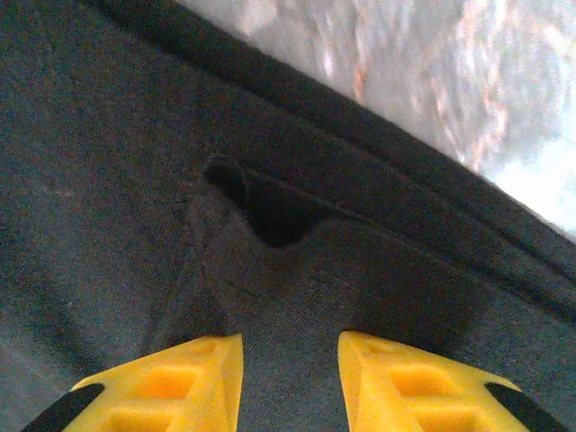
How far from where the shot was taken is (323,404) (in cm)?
9.7

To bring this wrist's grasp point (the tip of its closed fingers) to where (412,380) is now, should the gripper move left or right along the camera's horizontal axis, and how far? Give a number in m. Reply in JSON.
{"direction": "right", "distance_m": 0.024}

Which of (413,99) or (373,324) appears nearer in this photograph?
(413,99)

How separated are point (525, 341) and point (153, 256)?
3.46 inches

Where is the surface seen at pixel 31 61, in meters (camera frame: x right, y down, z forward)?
(-0.053, -0.031, 0.071)

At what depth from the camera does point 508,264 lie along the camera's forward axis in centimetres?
7.1

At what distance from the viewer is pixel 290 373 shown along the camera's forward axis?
0.09 m

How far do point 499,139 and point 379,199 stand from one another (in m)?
0.02

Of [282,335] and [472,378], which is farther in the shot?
[282,335]

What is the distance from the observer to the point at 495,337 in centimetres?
7.8

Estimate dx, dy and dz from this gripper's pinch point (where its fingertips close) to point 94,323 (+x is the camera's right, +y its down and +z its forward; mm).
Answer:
(-56, -4, 5)

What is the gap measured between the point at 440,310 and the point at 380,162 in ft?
0.12

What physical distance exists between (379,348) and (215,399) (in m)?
0.04

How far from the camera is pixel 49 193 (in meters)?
0.08

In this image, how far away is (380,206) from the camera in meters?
0.07

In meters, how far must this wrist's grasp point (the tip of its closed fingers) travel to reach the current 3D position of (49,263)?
0.07

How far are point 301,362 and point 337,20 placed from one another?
79mm

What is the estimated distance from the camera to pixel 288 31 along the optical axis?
0.06 m

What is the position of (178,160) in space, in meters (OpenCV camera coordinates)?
(-0.024, -0.011, 0.075)

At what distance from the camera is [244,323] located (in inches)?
3.50

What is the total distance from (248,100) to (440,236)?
0.05 metres

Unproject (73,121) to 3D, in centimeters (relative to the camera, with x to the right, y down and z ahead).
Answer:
(-4.7, -2.0, 7.5)

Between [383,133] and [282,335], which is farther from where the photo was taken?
[282,335]

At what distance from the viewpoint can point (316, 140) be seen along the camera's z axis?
6.8cm
